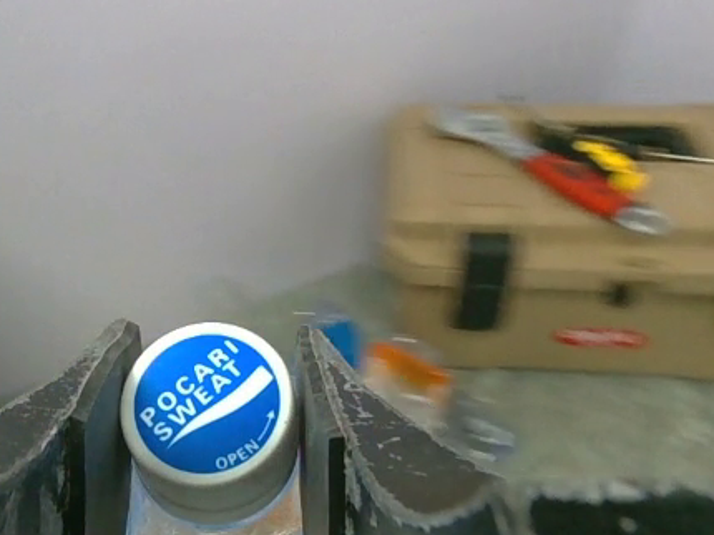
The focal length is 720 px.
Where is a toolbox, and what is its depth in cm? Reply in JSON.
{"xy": [535, 289], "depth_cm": 66.3}
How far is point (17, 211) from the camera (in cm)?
69.4
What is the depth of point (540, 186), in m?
0.650
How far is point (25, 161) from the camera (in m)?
0.669
